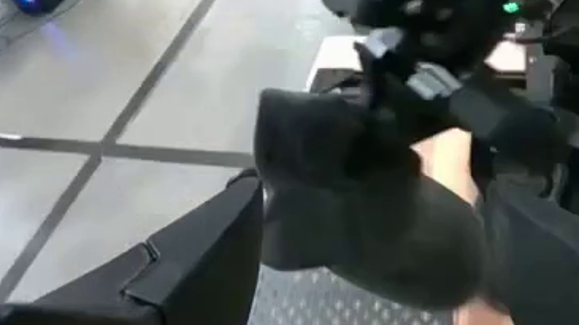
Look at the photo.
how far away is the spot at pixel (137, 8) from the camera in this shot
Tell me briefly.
The distance between the lens and the spot at pixel (137, 8) is 304 cm.
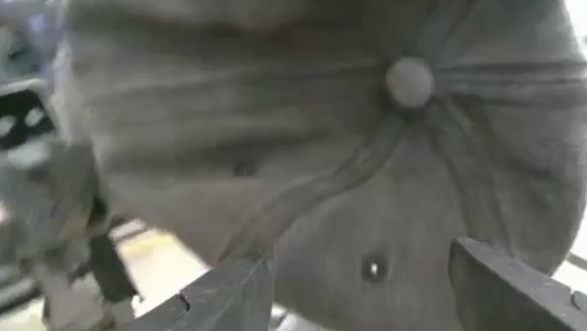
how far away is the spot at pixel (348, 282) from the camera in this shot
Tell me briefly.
The distance between the lens and the spot at pixel (348, 282) is 13 cm.
